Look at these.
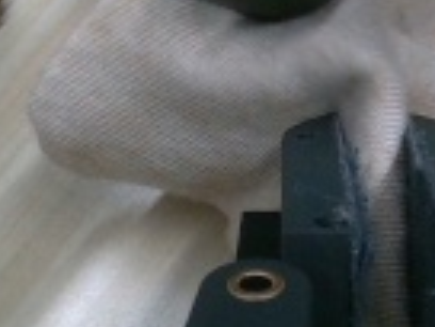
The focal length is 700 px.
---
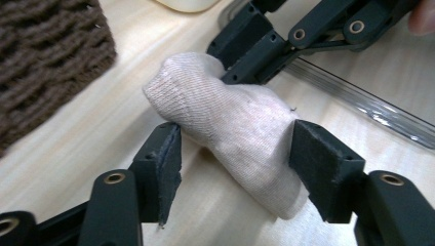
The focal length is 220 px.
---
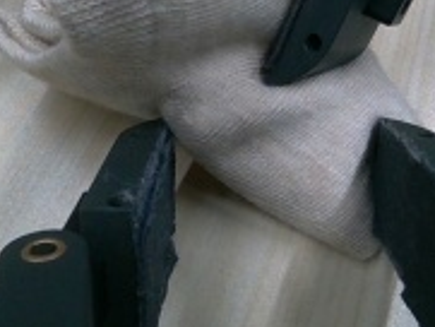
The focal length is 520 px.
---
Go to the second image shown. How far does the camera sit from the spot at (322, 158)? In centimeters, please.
Depth: 7.2 cm.
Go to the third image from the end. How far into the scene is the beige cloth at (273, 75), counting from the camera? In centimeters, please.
It's 8.6 cm away.
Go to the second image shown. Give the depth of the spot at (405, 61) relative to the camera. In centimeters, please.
The depth is 17.2 cm.
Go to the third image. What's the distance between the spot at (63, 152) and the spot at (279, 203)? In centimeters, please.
They're about 5.0 cm apart.
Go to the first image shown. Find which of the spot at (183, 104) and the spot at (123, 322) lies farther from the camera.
The spot at (123, 322).
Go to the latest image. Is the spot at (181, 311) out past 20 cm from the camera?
No
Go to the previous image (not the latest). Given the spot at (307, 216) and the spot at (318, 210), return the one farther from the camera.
The farther one is the spot at (307, 216).
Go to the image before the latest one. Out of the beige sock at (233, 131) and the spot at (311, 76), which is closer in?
That's the beige sock at (233, 131).
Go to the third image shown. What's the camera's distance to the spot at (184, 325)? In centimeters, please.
The depth is 10.4 cm.
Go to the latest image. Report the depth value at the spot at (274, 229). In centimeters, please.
I'd estimate 11.1 cm.
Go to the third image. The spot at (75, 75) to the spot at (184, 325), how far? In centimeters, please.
I get 5.3 cm.
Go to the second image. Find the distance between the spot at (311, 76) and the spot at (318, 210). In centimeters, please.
Approximately 10.9 cm.
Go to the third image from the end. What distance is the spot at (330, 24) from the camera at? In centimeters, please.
It's roughly 8.5 cm from the lens.
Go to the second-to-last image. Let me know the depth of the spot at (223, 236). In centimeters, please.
Approximately 10.4 cm.
